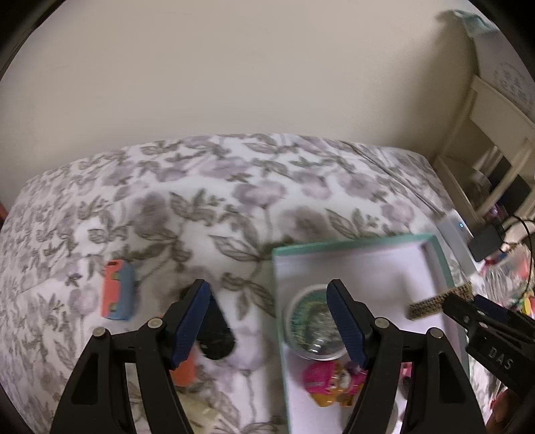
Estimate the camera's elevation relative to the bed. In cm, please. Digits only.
20.7
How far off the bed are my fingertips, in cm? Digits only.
7.8
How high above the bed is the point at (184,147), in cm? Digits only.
0.0
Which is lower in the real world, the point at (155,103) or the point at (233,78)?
point at (155,103)
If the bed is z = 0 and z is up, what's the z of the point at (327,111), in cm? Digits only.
4.7
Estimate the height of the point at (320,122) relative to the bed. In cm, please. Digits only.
2.4
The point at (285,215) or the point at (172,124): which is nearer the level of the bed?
point at (285,215)
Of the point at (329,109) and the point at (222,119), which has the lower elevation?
point at (222,119)
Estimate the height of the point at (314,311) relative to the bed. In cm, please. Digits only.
3.1
